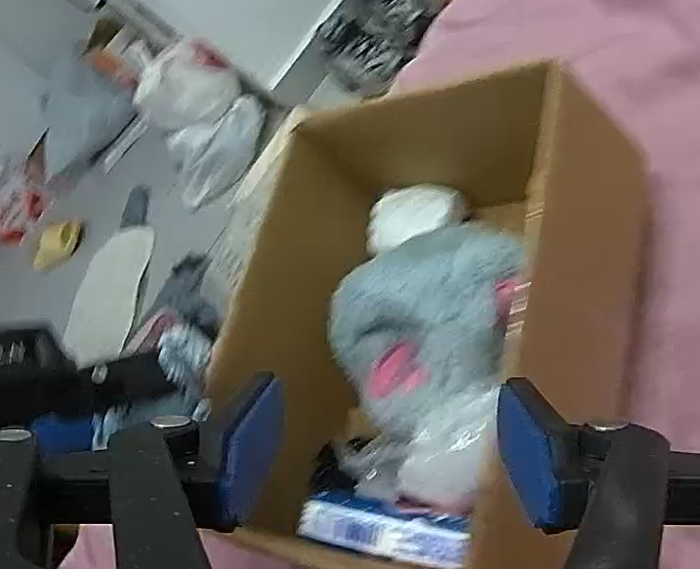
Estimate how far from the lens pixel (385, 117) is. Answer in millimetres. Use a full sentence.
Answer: The range from the camera to pixel (385, 117) is 332 mm.
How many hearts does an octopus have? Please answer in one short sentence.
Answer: An octopus has three hearts.
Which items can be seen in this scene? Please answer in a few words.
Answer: Cardboard box, fluffy item, plastic bags, pink fabric, gripper.
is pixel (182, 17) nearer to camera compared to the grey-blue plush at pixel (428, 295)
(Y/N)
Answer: N
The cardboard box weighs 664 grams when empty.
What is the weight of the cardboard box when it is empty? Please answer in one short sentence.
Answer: The empty cardboard box weighs 664 grams.
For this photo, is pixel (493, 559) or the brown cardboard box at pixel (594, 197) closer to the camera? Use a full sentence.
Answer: Pixel (493, 559) and the brown cardboard box at pixel (594, 197) differ in depth, and the closer of them is pixel (493, 559).
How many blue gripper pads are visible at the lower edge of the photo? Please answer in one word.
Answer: Two
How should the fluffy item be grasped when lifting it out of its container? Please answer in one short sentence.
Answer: It should be gripped gently around its soft body and lifted straight up.
